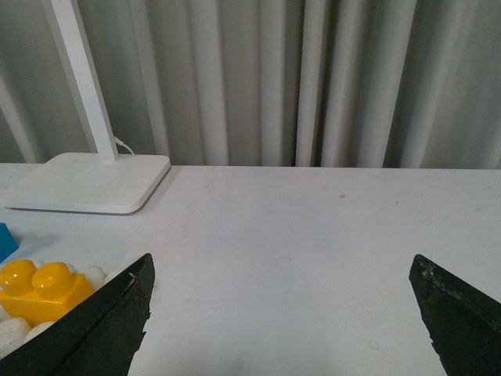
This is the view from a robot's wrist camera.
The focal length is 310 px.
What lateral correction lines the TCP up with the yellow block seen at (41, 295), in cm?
left by 16.9 cm
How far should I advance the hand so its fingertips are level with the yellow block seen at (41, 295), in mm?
88 mm
